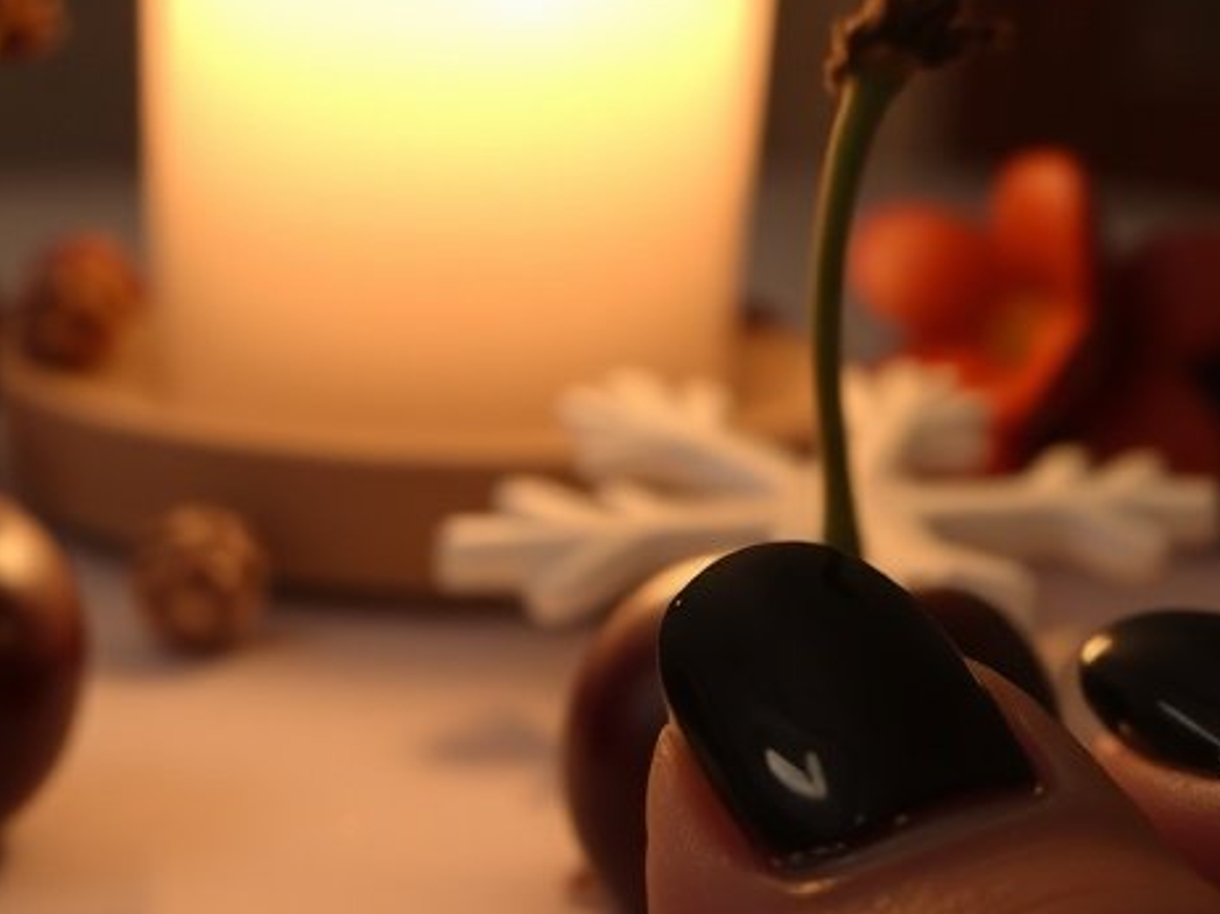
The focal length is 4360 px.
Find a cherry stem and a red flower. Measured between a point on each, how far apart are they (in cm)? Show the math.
Cherry stem: at (831, 288), depth ~ 27.7 cm
Red flower: at (1065, 320), depth ~ 38.0 cm
Gap in the image plane ~ 2.7 cm
Depth gap = 38.0 - 27.7 = 10.3 cm
Distance = sqrt(gap in the image plane**2 + depth gap**2) = sqrt(2.7**2 + 10.3**2) = 10.6 cm
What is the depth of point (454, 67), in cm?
35.1
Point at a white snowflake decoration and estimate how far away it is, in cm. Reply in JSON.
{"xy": [776, 488], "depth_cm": 33.8}
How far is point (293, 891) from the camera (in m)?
0.29
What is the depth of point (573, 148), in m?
0.35
